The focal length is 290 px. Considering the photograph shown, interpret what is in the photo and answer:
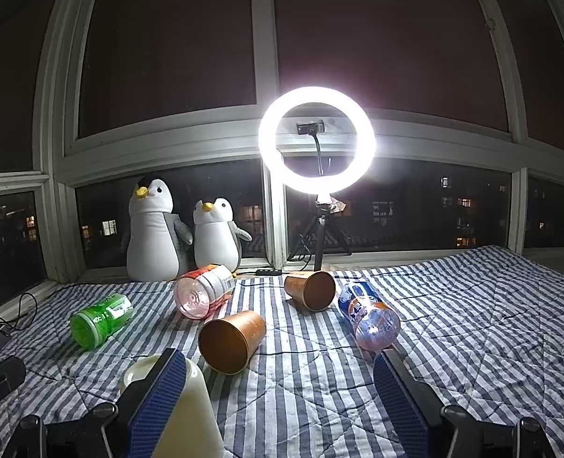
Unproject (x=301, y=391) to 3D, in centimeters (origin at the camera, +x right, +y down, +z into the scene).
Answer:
(2.3, 18.3, 29.0)

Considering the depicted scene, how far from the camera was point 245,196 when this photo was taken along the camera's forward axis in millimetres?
837

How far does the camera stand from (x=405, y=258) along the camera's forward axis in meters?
0.842

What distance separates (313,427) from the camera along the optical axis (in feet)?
0.762

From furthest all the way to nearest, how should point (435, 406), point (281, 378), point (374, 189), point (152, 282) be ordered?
point (374, 189) → point (152, 282) → point (281, 378) → point (435, 406)

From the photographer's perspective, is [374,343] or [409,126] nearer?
[374,343]

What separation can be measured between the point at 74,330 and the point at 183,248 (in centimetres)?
40.1

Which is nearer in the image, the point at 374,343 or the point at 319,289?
the point at 374,343

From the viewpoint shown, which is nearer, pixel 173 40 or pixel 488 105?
pixel 173 40

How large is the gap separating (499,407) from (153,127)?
3.102ft

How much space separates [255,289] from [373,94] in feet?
2.146

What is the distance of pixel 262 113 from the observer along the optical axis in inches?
29.34

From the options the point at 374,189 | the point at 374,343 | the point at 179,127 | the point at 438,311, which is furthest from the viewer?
the point at 374,189

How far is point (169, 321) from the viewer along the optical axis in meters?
0.482

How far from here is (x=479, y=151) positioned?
30.54 inches

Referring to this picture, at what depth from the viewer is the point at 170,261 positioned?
712 millimetres

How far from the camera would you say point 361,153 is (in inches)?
25.07

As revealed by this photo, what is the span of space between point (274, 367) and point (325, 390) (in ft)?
0.261

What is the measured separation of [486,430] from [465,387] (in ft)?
0.938

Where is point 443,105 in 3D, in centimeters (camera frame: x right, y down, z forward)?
(51.9, -42.5, 77.8)

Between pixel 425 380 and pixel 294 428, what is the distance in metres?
0.174

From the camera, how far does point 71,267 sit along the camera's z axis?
2.620 feet

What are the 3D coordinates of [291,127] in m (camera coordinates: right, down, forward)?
(0.025, -0.271, 0.734)
